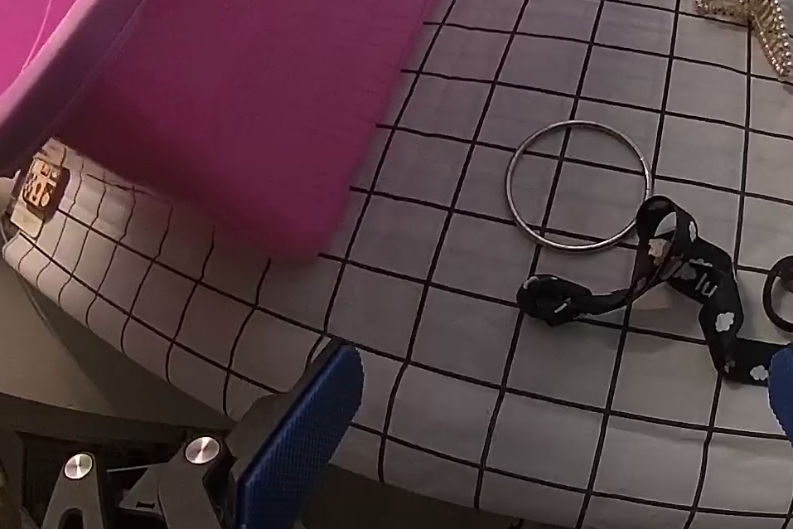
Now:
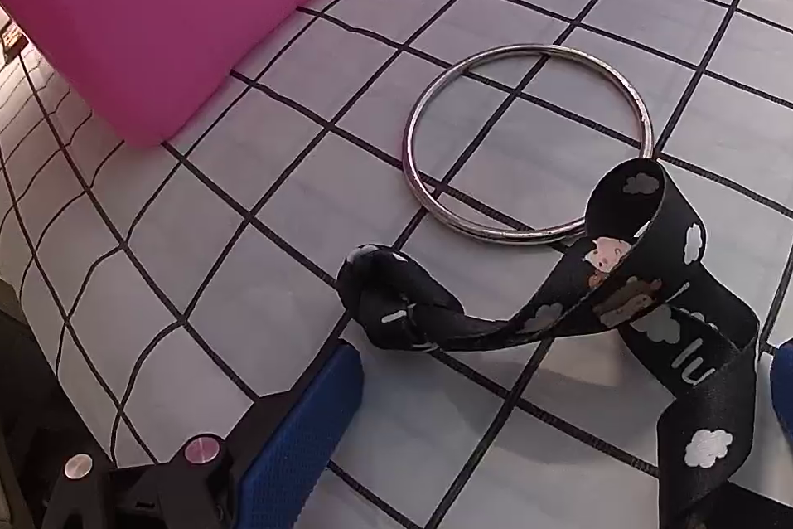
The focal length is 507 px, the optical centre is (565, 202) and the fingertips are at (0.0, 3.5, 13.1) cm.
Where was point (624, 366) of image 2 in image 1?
[671, 295]
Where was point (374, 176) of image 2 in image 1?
[499, 233]
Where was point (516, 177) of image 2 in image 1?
[581, 211]
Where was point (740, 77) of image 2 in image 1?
[687, 110]
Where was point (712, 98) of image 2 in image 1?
[674, 130]
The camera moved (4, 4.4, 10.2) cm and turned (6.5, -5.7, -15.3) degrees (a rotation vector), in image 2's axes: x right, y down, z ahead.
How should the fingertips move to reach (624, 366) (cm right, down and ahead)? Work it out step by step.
Match in image 1: (671, 295)
Lens distortion: small
With the camera's turn undone = (671, 295) rotated by (-6.5, 5.7, 15.3) degrees = (690, 392)
Parallax in x = 690 - 624 = 66 px
Pixels from centre = 690 - 565 = 125 px
Depth = (focal length × move right - pixels from centre × move ahead) / parallax = (507 × 4 - 125 × 10.2) / 66 = (2028 - 1275) / 66 = 753 / 66 = 11.4 cm
Right of the camera = (x - centre x) × depth / focal length = (624 - 565) × 11.4 / 507 = 1.3 cm
Down from the camera = (y - centre y) × depth / focal length = (366 - 202) × 11.4 / 507 = 3.7 cm
From the fingertips = (right, down, depth) - fingertips = (1.3, 3.7, 11.4) - (0.0, 3.5, 13.1) = (1.3, 0.2, -1.7) cm
Would closing now pinch that exact spot? yes
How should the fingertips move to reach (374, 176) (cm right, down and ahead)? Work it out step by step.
Match in image 1: (499, 233)
Lens distortion: small
With the camera's turn undone = (499, 233) rotated by (-6.5, 5.7, 15.3) degrees = (535, 278)
Parallax in x = 535 - 374 = 161 px
Pixels from centre = 535 - 565 = -30 px
Depth = (focal length × move right - pixels from centre × move ahead) / parallax = (507 × 4 - (-30) × 10.2) / 161 = (2028 - (-306)) / 161 = 2334 / 161 = 14.5 cm
Right of the camera ≈ -5.8 cm
Down from the camera ≈ -0.8 cm
From the fingertips = (right, down, depth) - fingertips = (-5.8, -0.8, 14.5) - (0.0, 3.5, 13.1) = (-5.8, -4.3, 1.4) cm
Would closing now pinch that exact spot? no
